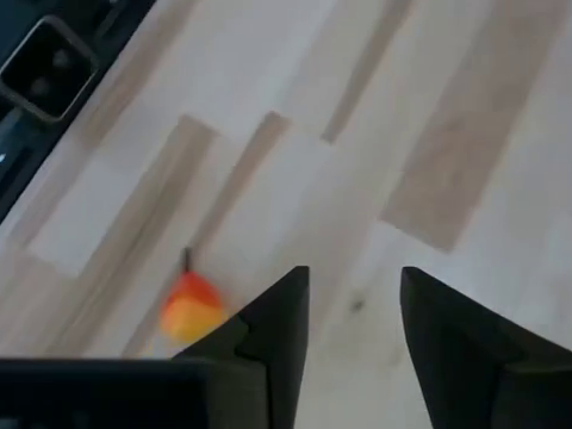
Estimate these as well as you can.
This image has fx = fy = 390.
### Pixel (147, 169) — depth? Measure in m. Answer in JSON.
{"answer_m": 0.231}

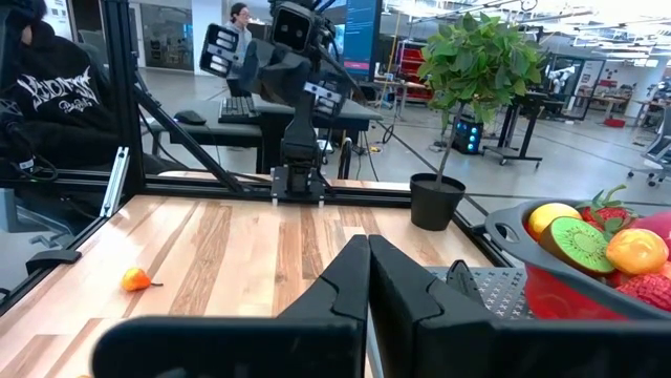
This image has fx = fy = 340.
### Pixel (431, 221) — depth? Measure in m. Answer in JSON.
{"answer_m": 0.733}

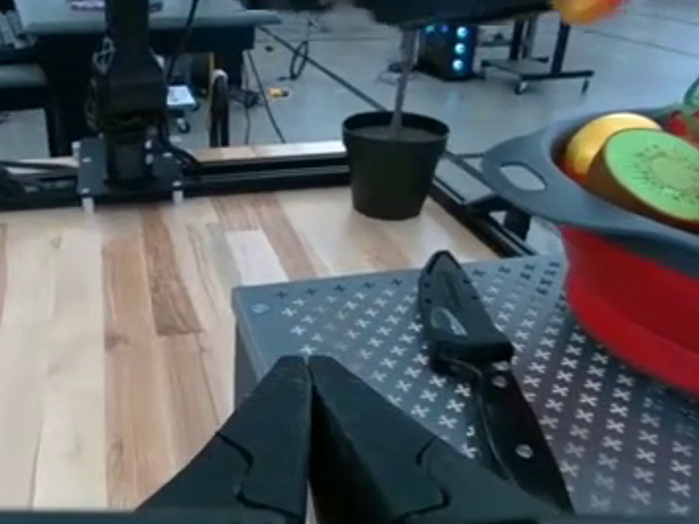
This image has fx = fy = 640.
### Pixel (512, 121) — depth? Measure in m. Answer in JSON.
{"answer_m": 4.291}

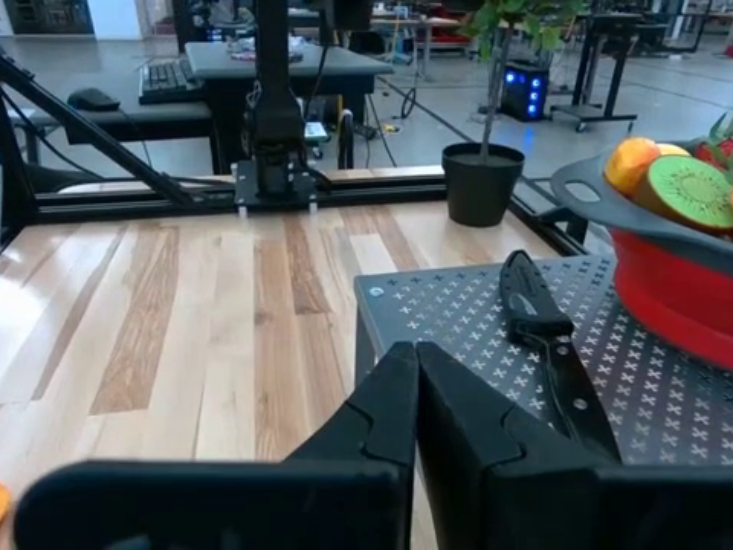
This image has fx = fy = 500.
### Pixel (245, 321) — depth? Measure in m. Answer in JSON.
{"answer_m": 0.521}

